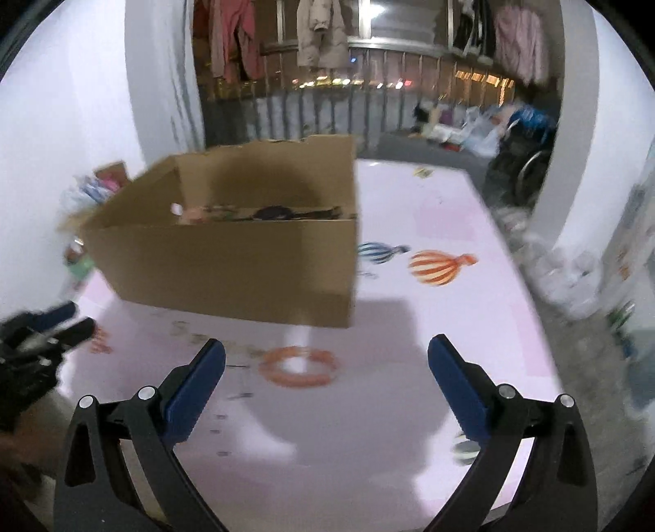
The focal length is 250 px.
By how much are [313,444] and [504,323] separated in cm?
20.3

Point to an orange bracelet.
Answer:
(301, 366)

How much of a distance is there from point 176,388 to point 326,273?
0.126 meters

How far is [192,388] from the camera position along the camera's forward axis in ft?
0.228

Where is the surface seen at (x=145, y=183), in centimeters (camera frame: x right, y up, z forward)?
(-25.5, 12.5, 27.8)

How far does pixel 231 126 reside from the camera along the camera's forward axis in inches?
84.08

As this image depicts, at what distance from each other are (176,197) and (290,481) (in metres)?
0.408

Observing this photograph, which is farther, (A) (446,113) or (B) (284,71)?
(B) (284,71)

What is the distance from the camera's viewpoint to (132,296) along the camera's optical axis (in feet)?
0.754

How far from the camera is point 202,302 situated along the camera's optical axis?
21.3 cm

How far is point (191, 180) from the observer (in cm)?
34.7

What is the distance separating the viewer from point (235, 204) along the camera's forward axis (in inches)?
14.55

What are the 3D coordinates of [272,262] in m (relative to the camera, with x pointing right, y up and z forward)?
(-0.036, 0.006, 0.172)

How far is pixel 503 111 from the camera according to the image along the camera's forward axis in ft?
3.452

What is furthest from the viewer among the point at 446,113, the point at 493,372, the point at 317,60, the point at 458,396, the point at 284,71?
the point at 284,71

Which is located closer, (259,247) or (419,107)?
(259,247)

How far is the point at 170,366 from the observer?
180 mm

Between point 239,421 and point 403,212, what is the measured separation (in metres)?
0.329
